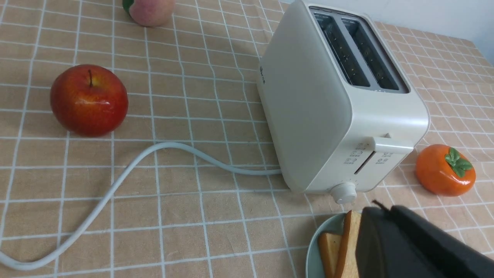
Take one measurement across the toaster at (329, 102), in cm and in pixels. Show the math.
Physical span ≈ 24.2 cm
Edge pixels: (279, 23), (380, 182)
Span in pixels = √((380 - 279)² + (182 - 23)²) = 188 px
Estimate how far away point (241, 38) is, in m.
0.640
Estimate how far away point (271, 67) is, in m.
0.476
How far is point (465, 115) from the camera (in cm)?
76.7
